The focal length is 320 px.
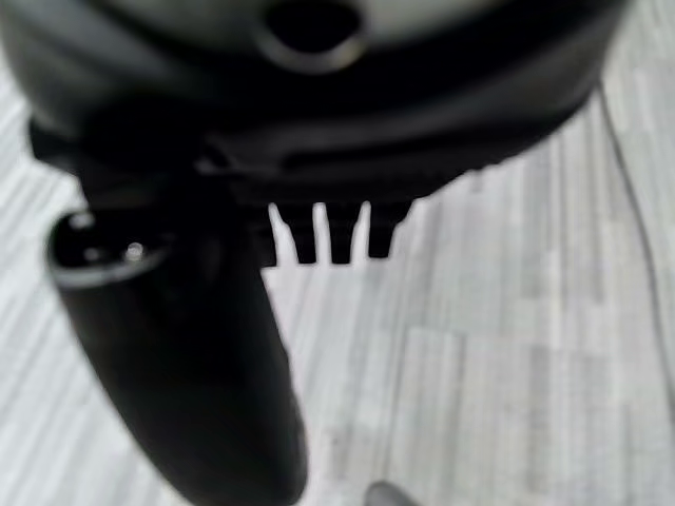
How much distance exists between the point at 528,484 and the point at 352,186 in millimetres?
653

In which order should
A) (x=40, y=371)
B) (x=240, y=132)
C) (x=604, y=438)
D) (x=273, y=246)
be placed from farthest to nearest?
(x=40, y=371) → (x=604, y=438) → (x=273, y=246) → (x=240, y=132)

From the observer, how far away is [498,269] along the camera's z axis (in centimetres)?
66.0

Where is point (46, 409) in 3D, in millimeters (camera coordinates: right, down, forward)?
(-702, 356, 767)

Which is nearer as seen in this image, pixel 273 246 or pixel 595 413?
pixel 273 246

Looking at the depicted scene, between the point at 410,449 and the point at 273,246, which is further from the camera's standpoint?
the point at 410,449

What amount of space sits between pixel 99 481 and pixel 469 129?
932 mm

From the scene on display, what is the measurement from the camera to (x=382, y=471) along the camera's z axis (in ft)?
1.842

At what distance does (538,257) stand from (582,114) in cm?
39.0

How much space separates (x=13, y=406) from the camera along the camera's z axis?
2.610 feet

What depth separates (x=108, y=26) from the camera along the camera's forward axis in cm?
4.3

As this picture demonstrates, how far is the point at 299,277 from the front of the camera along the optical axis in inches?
29.47

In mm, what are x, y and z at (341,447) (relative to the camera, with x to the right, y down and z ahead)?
(10, 343, 591)

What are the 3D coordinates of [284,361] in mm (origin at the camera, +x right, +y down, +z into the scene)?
(-15, 28, 90)

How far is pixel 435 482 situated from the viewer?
1.770 feet

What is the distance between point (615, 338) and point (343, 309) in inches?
19.65

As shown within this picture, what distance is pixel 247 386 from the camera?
0.259ft

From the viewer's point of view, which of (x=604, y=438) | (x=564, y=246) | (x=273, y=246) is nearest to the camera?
(x=273, y=246)

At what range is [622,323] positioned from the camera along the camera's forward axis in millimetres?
567

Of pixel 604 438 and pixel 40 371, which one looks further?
pixel 40 371

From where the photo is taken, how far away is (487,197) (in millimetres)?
725

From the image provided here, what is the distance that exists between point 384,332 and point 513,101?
0.629 metres

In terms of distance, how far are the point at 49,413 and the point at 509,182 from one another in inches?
48.12
